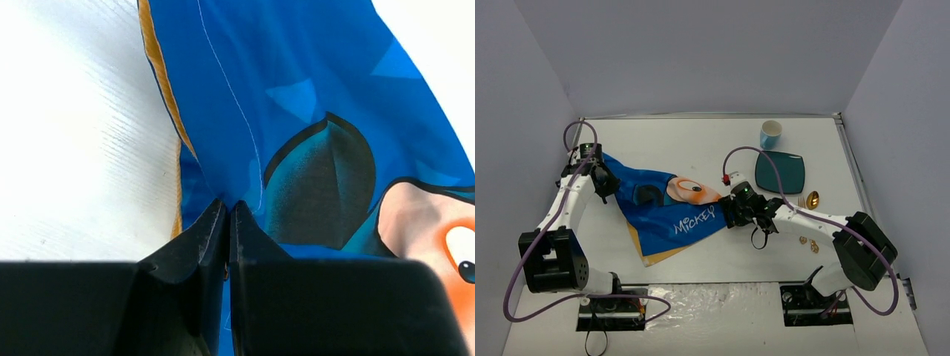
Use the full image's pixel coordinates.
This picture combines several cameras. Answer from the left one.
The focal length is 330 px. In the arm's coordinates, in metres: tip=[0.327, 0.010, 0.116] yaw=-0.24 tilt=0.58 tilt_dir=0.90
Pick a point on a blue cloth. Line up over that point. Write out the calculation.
Blue cloth: pixel (296, 88)
Spot straight below the gripper: (200, 146)
Offset right in the picture: about 0.068 m
Offset up in the picture: about 0.040 m
Picture right, in the arm's axes = (cos(yaw), sin(yaw)) = (cos(-0.24), sin(-0.24)) = (0.971, -0.238)
Picture up, in the arm's axes = (-sin(yaw), cos(yaw)) = (0.238, 0.971)
Move = offset right * picture right + offset up * picture up = 0.068 * (0.971, -0.238) + 0.040 * (0.238, 0.971) = (0.076, 0.023) m
Goal = tip + move = (0.327, 0.010) + (0.076, 0.023) = (0.403, 0.033) m
Distance to move = sqrt(0.076^2 + 0.023^2) = 0.079 m
Lined up before moving (within 0.02 m)? 0.079 >= 0.02, so no
